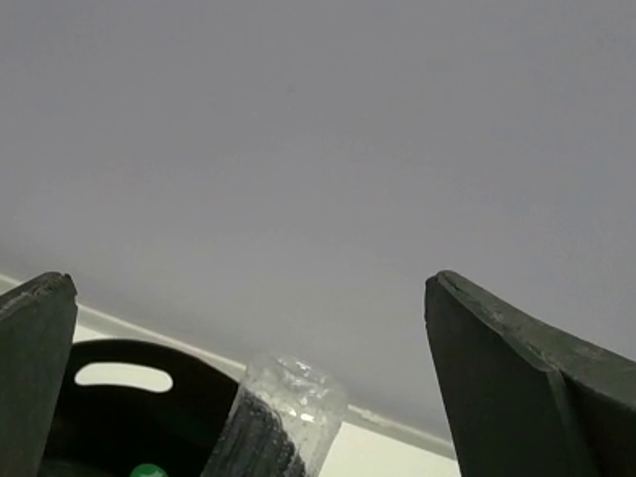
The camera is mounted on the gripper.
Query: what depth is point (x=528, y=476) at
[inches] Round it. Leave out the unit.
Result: 4
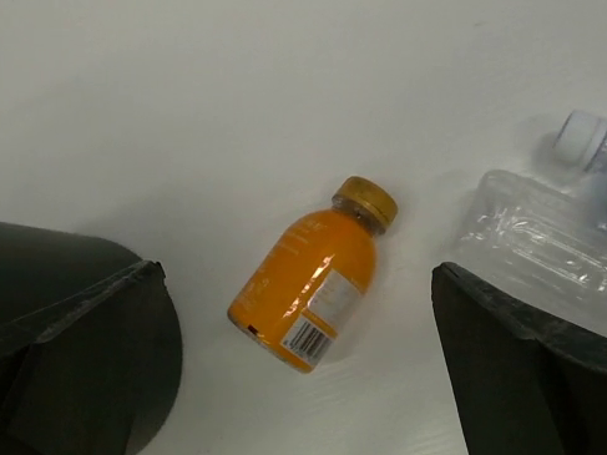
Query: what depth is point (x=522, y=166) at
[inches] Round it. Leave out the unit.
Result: 12
